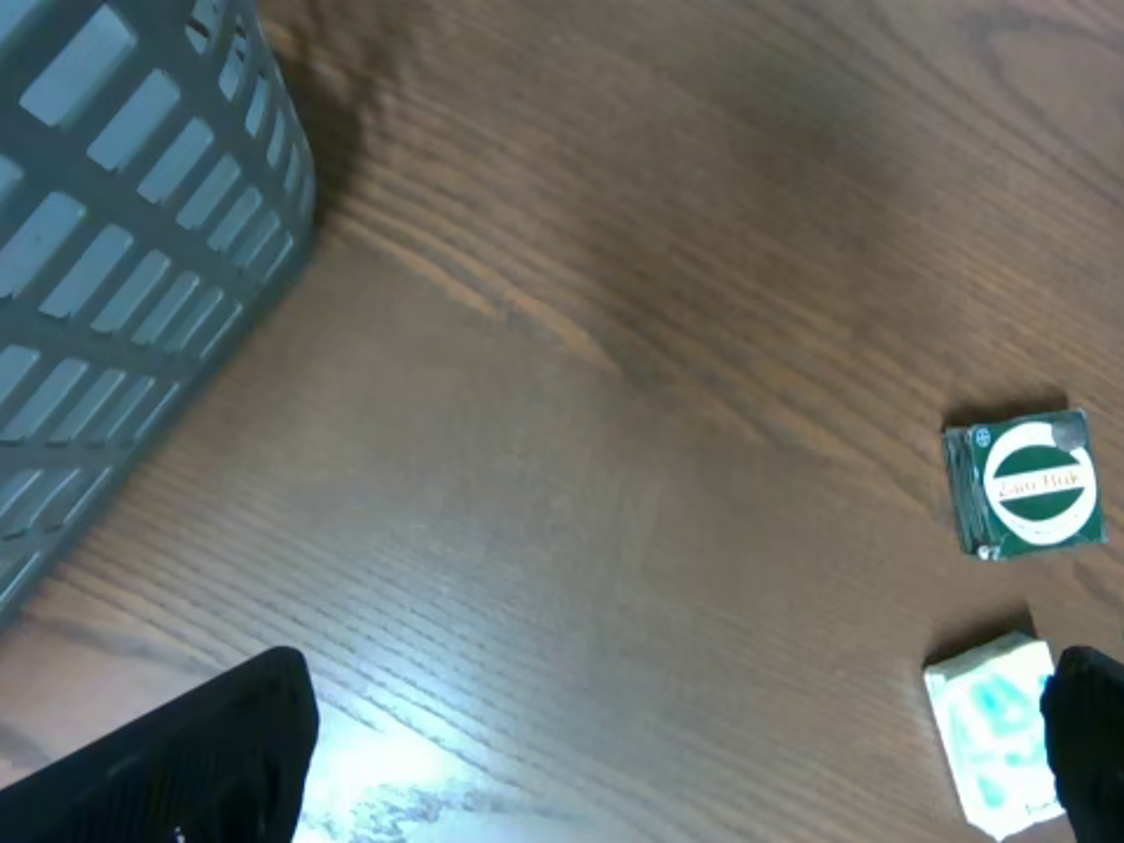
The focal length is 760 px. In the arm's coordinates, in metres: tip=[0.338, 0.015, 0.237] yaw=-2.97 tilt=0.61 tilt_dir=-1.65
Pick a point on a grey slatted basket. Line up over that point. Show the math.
Grey slatted basket: at (118, 160)
Spot straight below the gripper: (570, 573)
Offset right in the picture ≈ -0.119 m
Offset up in the picture ≈ 0.106 m
Picture right, in the arm's axes = (cos(yaw), sin(yaw)) = (cos(-2.97), sin(-2.97)) = (-0.985, -0.171)
Picture up, in the arm's axes = (-sin(yaw), cos(yaw)) = (0.171, -0.985)
Move = offset right × picture right + offset up × picture up = -0.119 × (-0.985, -0.171) + 0.106 × (0.171, -0.985) = (0.135, -0.084) m
Goal = tip + move = (0.338, 0.015) + (0.135, -0.084) = (0.473, -0.069) m
Length of the move = √(0.135² + (-0.084)²) = 0.159 m
Lined up already (within 0.02 m)? 0.159 ≥ 0.02, so no
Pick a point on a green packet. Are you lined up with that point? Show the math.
Green packet: at (1024, 481)
Spot straight below the gripper: (570, 573)
Offset right in the picture ≈ 0.202 m
Offset up in the picture ≈ 0.043 m
Picture right, in the arm's axes = (cos(yaw), sin(yaw)) = (cos(-2.97), sin(-2.97)) = (-0.985, -0.171)
Picture up, in the arm's axes = (-sin(yaw), cos(yaw)) = (0.171, -0.985)
Move = offset right × picture right + offset up × picture up = 0.202 × (-0.985, -0.171) + 0.043 × (0.171, -0.985) = (-0.192, -0.077) m
Goal = tip + move = (0.338, 0.015) + (-0.192, -0.077) = (0.146, -0.062) m
Length of the move = √((-0.192)² + (-0.077)²) = 0.207 m
Lined up (within 0.02 m)? 0.207 ≥ 0.02, so no
